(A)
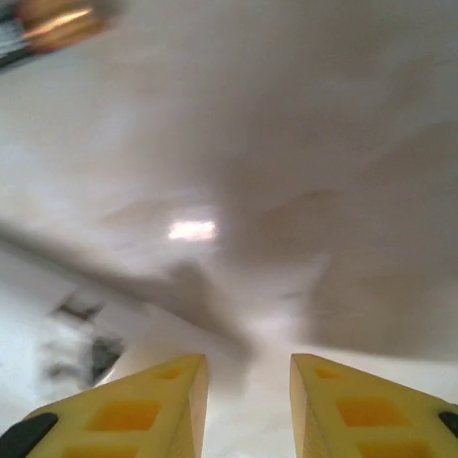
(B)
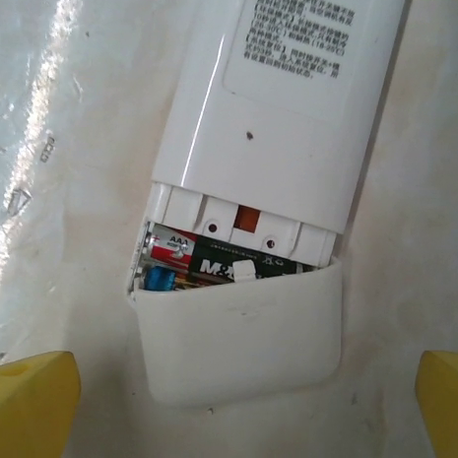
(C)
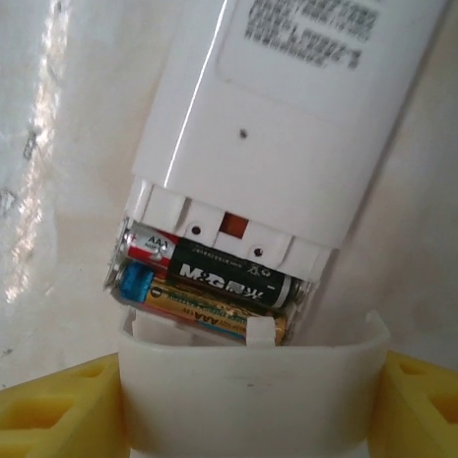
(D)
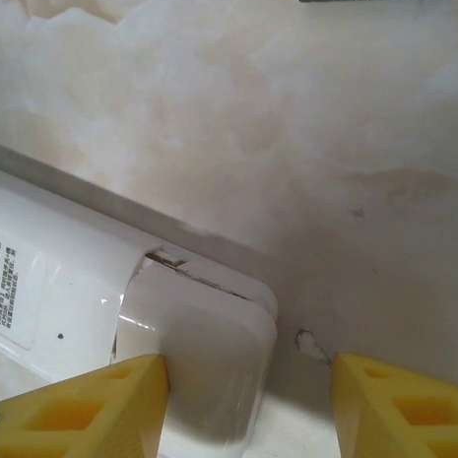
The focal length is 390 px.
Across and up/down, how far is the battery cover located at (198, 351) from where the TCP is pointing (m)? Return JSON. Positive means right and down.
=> {"right_m": -0.012, "down_m": -0.008}
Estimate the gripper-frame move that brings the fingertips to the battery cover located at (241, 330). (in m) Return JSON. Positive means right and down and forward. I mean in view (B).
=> {"right_m": -0.002, "down_m": -0.003, "forward_m": 0.011}
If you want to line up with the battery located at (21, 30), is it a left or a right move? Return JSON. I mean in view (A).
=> {"result": "left"}
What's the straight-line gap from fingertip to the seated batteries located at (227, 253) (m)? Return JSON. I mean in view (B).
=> {"result_m": 0.030}
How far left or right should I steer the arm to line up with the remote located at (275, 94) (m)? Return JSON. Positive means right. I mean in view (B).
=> {"right_m": 0.007}
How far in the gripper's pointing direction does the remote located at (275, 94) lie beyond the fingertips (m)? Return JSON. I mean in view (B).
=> {"result_m": 0.036}
